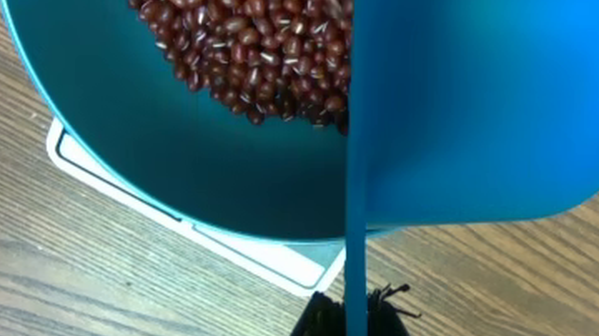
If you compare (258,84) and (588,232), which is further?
(588,232)

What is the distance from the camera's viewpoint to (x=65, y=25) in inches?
6.93

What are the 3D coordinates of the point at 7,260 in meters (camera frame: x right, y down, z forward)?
(-0.155, 0.049, 0.313)

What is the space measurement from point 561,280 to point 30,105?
28.5 cm

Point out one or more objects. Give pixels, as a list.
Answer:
- blue scoop [518, 32]

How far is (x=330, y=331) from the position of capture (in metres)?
0.079

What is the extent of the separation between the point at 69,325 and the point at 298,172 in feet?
0.638

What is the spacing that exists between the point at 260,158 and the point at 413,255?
0.116 meters

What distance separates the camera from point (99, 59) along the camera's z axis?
18.5 centimetres

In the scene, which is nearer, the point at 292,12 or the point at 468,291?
the point at 292,12

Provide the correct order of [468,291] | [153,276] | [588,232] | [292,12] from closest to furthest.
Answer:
[292,12], [588,232], [468,291], [153,276]

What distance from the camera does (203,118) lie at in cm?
20.7

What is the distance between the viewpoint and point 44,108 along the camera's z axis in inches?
11.04

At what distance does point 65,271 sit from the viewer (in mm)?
311

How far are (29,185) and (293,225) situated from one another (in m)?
0.183

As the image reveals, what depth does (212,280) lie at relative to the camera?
30.1 cm

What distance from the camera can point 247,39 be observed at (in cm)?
19.4

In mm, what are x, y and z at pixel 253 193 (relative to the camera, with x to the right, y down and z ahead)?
(-15, 9, 190)
